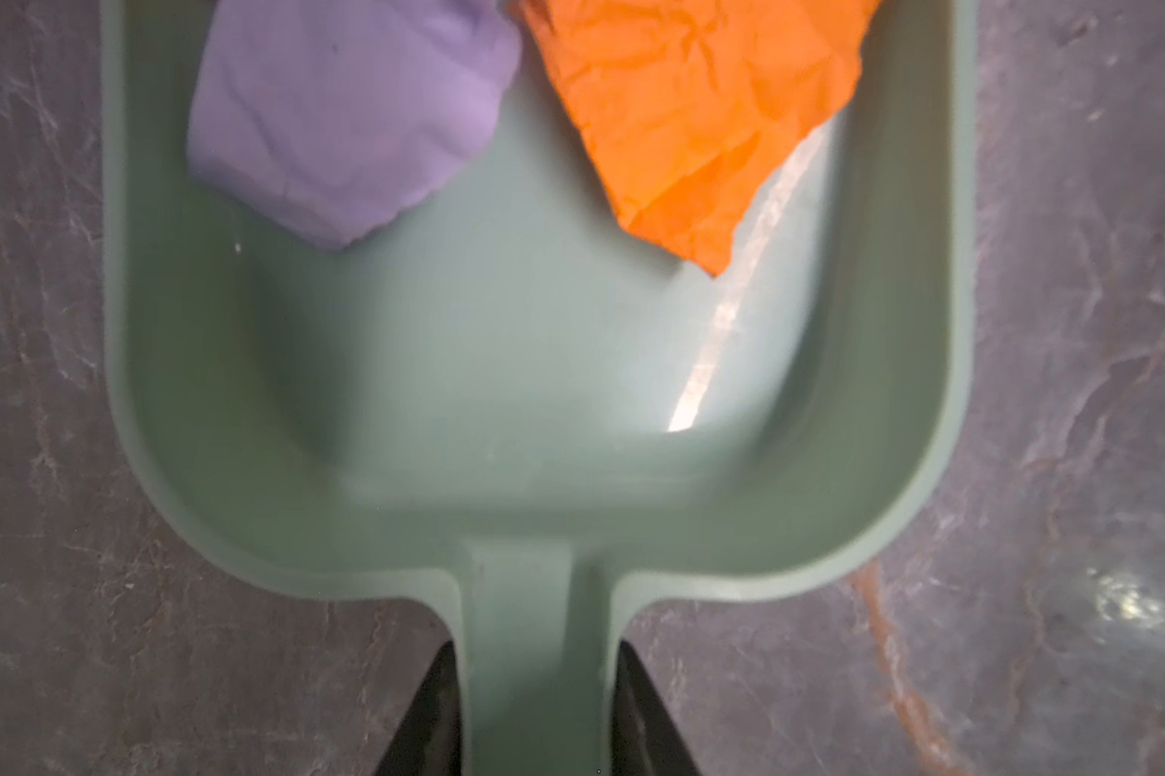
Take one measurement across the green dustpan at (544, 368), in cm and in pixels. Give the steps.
Physical span ≈ 13.6 cm
Endpoints: (108, 368), (968, 368)
Span in pixels = 968 - 108 = 860 px
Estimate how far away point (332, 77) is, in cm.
8.1
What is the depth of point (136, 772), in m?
0.150
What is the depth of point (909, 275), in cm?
8.8
